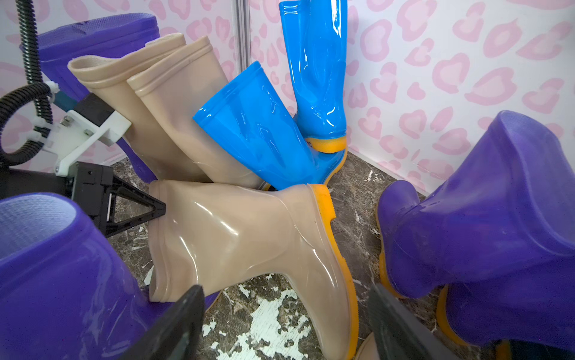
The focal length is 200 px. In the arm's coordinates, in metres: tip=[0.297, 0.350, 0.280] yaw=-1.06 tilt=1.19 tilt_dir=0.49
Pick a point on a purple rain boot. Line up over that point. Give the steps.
Purple rain boot: at (494, 224)
Spot straight below the gripper: (272, 347)
Error right in the picture ≈ 0.184 m
Error up in the picture ≈ 0.067 m
Picture right, in the arm's axes = (cos(yaw), sin(yaw)) = (cos(-1.06), sin(-1.06)) = (0.489, -0.872)
Picture up, in the arm's axes = (-sin(yaw), cos(yaw)) = (0.872, 0.489)
Move = error right × picture right + error up × picture up = 0.184 × (0.489, -0.872) + 0.067 × (0.872, 0.489) = (0.148, -0.128) m
Goal = tip + move = (0.297, 0.350) + (0.148, -0.128) = (0.445, 0.222) m
Distance to move = √(0.148² + (-0.128)²) = 0.196 m
Lined up before the move (within 0.02 m)? 0.196 ≥ 0.02, so no
